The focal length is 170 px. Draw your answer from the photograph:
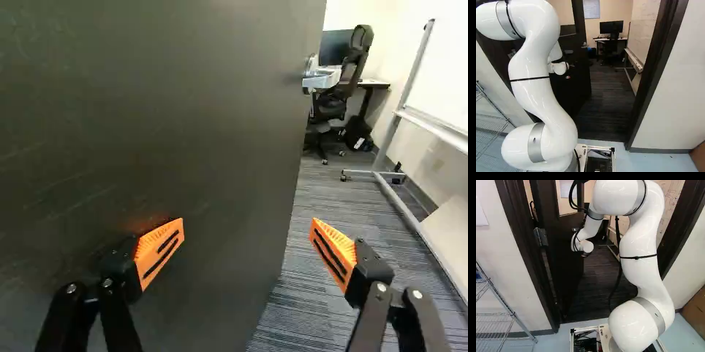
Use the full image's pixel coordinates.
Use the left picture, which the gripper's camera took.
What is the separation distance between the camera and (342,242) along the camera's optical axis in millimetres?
138

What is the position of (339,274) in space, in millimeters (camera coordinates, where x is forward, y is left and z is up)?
(128, -74, -68)

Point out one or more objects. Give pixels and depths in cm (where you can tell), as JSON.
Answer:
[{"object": "office chair", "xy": [344, 91], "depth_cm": 170.1}, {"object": "wheeled whiteboard", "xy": [445, 89]}, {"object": "silver lever handle", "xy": [322, 76]}]

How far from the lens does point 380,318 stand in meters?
0.086

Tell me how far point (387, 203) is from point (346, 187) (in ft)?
1.106

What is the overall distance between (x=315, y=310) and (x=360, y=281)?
99.7cm

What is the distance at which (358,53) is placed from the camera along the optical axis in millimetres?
1496

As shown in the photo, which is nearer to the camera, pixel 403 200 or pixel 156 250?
pixel 156 250

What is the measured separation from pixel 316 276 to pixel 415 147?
1.507m

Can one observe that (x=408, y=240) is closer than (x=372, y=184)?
Yes

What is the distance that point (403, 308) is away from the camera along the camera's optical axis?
0.097 m

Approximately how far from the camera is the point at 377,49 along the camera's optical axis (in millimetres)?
2180

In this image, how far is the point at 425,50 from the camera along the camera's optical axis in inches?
43.63

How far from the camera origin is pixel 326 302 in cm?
88.9

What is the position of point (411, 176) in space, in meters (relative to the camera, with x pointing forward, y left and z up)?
(1.560, -1.561, 0.071)

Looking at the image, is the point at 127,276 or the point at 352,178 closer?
the point at 127,276

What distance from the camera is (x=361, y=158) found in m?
2.122

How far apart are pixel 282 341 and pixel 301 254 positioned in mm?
479
